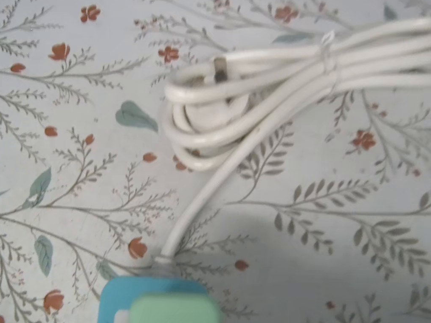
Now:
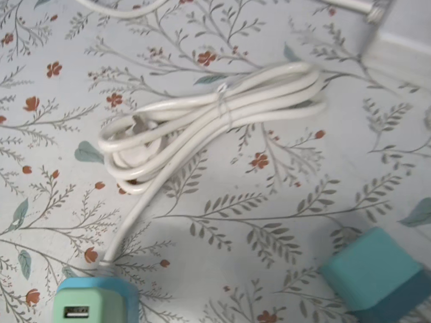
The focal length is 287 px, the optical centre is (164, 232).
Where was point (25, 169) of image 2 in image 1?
[49, 131]
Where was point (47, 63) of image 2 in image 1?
[81, 5]
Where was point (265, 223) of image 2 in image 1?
[377, 221]
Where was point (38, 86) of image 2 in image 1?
[69, 32]
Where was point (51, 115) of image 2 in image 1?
[85, 66]
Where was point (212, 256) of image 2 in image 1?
[307, 260]
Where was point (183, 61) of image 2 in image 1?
[256, 16]
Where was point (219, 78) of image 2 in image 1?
[304, 38]
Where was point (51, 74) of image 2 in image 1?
[86, 18]
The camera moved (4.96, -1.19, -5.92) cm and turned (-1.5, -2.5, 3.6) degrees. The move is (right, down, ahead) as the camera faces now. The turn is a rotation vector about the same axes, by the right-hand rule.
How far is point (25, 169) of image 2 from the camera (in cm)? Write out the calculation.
Same point in image 1: (49, 131)
Lens distortion: small, but non-square pixels can throw off triangulation
Estimated depth: about 25.2 cm
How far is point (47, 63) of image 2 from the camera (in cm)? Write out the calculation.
Same point in image 1: (81, 5)
Lens distortion: small, but non-square pixels can throw off triangulation
Estimated depth: about 28.2 cm
